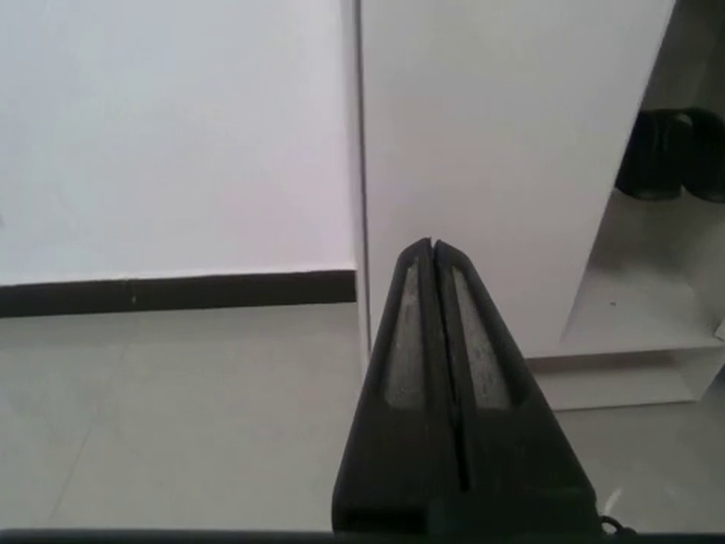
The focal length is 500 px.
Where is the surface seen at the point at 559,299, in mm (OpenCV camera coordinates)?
(226, 32, 550)

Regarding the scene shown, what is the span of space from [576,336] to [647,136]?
0.835 feet

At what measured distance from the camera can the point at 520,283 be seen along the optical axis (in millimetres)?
530

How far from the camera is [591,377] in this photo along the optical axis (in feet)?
2.38

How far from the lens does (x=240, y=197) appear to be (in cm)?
73.6

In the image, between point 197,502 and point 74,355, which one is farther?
point 74,355

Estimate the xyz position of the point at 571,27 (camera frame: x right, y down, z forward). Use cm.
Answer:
(16.2, -18.8, 37.1)

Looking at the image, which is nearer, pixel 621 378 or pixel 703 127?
pixel 703 127

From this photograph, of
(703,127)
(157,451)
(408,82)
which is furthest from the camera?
(157,451)

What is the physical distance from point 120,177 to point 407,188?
0.46 meters

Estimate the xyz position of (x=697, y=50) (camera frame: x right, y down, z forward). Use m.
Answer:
(0.431, -0.286, 0.607)

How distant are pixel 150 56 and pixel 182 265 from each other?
0.31 meters

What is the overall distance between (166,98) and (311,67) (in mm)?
191

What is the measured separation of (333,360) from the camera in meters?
0.77

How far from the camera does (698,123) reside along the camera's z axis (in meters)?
0.54

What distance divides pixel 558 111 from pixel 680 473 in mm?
544

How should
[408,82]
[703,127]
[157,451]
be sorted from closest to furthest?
[408,82] < [703,127] < [157,451]

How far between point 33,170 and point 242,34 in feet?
1.14

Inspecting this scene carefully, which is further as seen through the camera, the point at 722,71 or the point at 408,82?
the point at 722,71

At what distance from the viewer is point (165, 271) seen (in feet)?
2.63

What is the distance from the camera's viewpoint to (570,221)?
0.48 metres

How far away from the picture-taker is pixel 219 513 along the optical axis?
0.61 meters

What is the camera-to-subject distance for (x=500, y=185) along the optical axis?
0.45 meters
